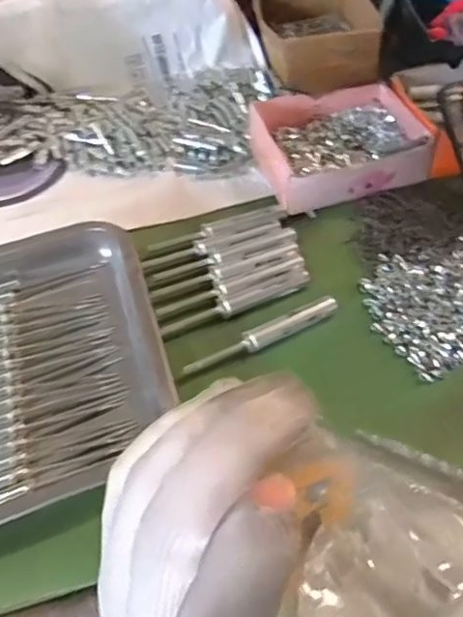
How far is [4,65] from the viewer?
677mm

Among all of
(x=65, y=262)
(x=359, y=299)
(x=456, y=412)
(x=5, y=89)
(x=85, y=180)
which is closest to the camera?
(x=456, y=412)

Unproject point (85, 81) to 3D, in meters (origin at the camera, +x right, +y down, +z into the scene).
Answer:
(-0.191, -0.303, 0.736)

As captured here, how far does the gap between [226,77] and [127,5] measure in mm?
150

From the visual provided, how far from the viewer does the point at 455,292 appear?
48.6 centimetres

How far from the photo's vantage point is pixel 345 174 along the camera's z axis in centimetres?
54.5

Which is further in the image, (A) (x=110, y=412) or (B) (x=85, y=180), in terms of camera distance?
(B) (x=85, y=180)

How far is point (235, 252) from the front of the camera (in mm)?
534

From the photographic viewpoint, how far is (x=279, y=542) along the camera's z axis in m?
0.109

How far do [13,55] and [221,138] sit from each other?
0.267 m

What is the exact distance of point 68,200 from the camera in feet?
2.067

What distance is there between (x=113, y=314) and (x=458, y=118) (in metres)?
0.399

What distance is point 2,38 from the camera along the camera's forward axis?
2.101 feet

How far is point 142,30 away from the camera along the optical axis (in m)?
0.713

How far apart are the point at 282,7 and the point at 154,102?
235 millimetres

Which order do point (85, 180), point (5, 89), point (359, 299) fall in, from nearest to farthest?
point (359, 299) < point (85, 180) < point (5, 89)

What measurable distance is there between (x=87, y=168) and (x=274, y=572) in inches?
24.15

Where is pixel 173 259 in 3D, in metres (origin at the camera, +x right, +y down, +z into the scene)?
(-0.054, -0.048, 0.532)

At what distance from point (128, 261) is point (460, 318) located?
1.003 ft

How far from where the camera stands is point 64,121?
70.6cm

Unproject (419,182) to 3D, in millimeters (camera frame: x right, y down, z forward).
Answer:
(208, -141, 575)

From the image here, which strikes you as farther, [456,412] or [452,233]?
[452,233]

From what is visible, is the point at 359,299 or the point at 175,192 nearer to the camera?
the point at 359,299
